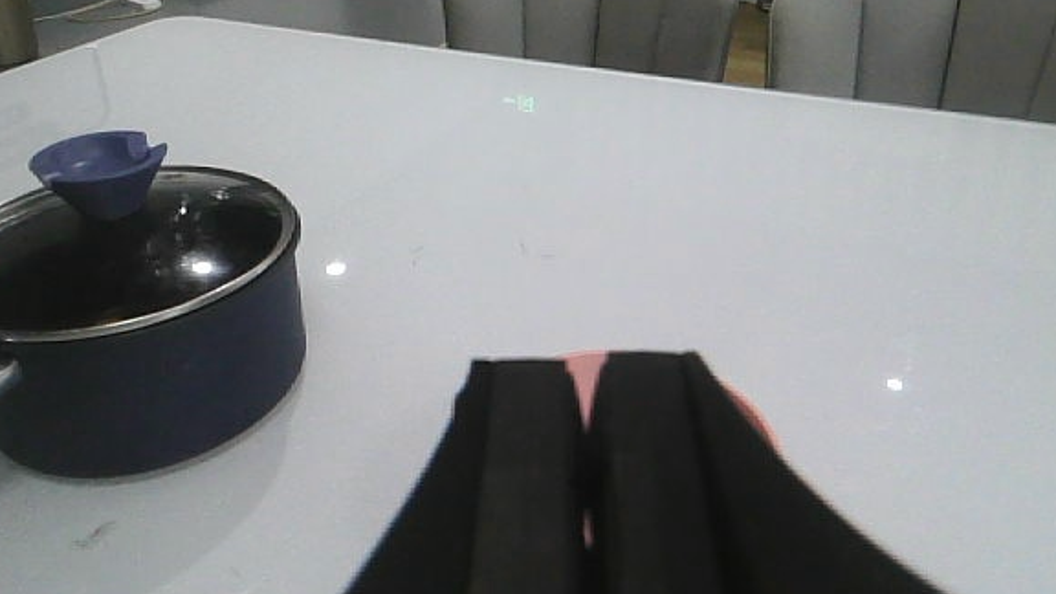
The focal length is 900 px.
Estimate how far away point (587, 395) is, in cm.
40.8
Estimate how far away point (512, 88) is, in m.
0.934
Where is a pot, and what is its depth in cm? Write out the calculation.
Location: (151, 374)
Opposite edges: (144, 143), (144, 472)
Span in the image = 472 - 143 = 329 px
Real span ≈ 16.2 cm
Distance from the camera = focal length · real span / span in the image = 900 · 16.2 / 329 = 44.3 cm
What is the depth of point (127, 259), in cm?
43.5
